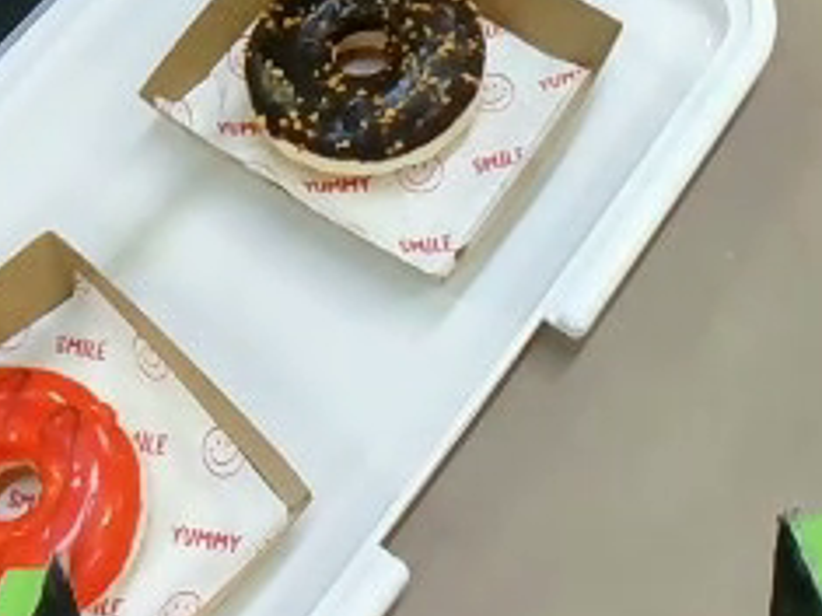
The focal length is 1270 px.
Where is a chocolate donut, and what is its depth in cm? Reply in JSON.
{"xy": [365, 61], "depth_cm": 48.5}
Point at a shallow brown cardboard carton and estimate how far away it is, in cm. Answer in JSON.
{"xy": [36, 278], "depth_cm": 45.5}
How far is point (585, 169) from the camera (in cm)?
48.5
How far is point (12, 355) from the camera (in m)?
0.458
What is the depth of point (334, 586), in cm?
40.3
